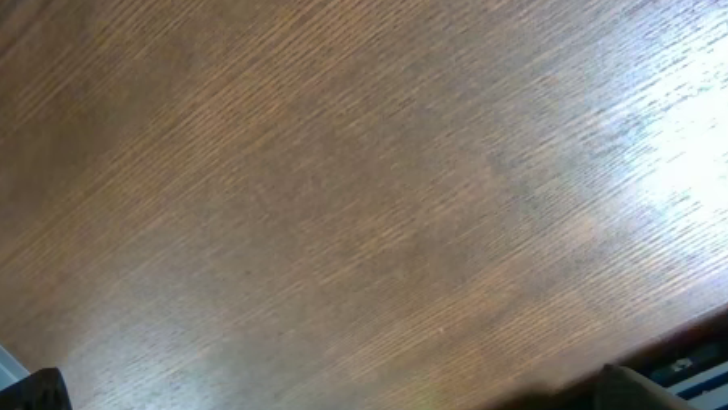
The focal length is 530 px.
| camera range to the spot at column 249, row 284 (meters) | 0.271 |
| the spot at column 439, row 278 z distance from camera (meters) | 0.269 |
| the spot at column 105, row 120 camera distance (meters) | 0.236 |
